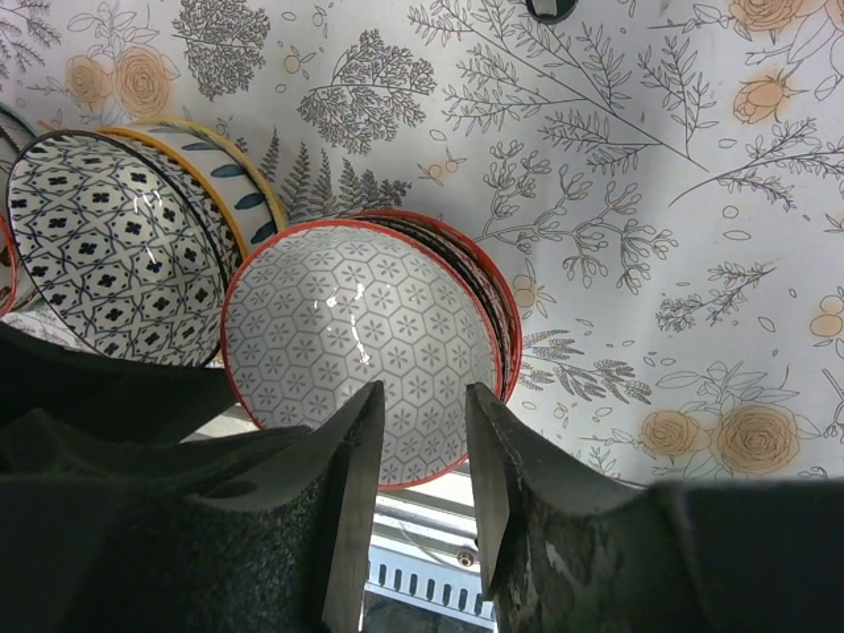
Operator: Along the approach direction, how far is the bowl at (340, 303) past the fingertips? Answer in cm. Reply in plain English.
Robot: Approximately 8.1 cm.
